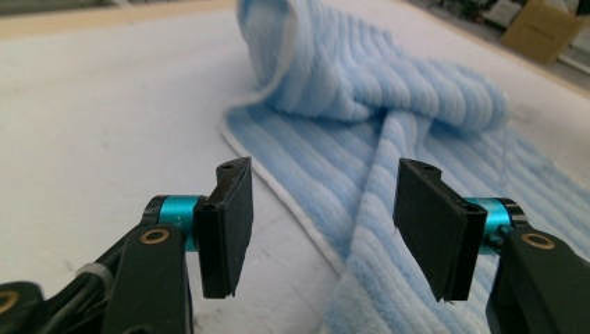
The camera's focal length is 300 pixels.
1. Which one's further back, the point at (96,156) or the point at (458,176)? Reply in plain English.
That would be the point at (458,176).
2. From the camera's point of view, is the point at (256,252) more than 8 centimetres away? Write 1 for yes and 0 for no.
1
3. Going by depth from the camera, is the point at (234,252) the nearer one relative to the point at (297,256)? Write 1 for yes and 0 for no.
1
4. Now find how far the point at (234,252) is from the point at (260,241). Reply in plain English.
Around 7.3 centimetres, point to point.
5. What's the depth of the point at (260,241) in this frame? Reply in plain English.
Approximately 15.0 centimetres.
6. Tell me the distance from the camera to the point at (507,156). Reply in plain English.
Estimated at 24.8 centimetres.
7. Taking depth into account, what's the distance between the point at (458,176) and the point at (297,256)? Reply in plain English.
Around 14.0 centimetres, point to point.
